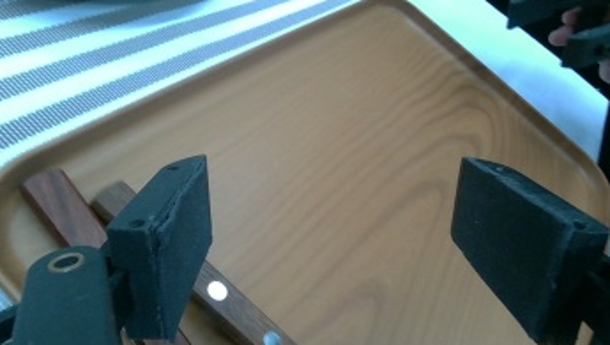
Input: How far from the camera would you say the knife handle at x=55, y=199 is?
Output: Close to 13.9 cm.
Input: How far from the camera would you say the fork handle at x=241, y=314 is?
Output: Close to 14.0 cm.
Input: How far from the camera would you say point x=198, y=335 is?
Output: Close to 14.4 cm.
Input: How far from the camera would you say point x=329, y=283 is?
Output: Close to 18.0 cm.
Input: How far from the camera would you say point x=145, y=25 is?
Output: Close to 22.8 cm.
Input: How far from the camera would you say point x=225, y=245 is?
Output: Close to 16.8 cm.
